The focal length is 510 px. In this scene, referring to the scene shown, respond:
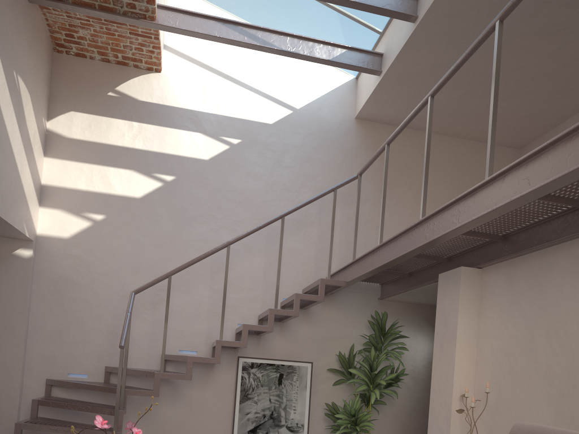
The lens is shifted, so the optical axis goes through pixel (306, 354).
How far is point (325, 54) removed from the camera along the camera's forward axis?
538 centimetres

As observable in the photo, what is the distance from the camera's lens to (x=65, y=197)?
567cm

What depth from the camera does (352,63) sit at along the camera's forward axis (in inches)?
214

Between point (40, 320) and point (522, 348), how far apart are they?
487 cm

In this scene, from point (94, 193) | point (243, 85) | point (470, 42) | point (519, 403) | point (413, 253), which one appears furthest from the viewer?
point (243, 85)

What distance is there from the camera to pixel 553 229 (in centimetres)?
336

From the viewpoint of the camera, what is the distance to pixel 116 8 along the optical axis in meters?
4.90

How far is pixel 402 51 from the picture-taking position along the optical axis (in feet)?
16.4

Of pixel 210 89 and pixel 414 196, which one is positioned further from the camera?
pixel 414 196

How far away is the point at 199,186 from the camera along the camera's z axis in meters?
5.99

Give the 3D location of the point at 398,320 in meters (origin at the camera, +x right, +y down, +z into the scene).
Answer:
(1.16, -0.43, 6.51)

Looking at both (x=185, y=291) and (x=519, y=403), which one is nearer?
(x=519, y=403)

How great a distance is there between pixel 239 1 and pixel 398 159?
2.56m

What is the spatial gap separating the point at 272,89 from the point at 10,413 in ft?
15.7

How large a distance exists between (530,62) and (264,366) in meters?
4.16

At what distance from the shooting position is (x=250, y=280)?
241 inches

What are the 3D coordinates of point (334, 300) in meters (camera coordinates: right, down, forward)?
(0.34, -0.65, 6.33)

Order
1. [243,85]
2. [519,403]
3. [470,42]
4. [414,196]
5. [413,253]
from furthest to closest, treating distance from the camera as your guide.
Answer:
[414,196]
[243,85]
[470,42]
[413,253]
[519,403]

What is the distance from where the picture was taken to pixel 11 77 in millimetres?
4544

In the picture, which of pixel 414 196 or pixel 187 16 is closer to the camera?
pixel 187 16

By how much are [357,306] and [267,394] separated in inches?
62.1

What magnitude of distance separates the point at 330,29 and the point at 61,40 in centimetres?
293

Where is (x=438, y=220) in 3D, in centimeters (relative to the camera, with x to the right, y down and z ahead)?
(89, -90, 347)
